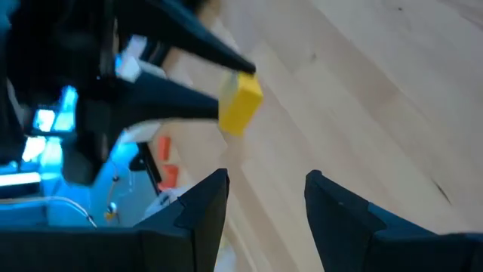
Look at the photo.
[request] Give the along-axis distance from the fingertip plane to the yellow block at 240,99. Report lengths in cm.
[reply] 3.8cm
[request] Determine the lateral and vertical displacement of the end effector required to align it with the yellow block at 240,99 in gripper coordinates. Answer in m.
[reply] left: 0.012m; up: 0.029m
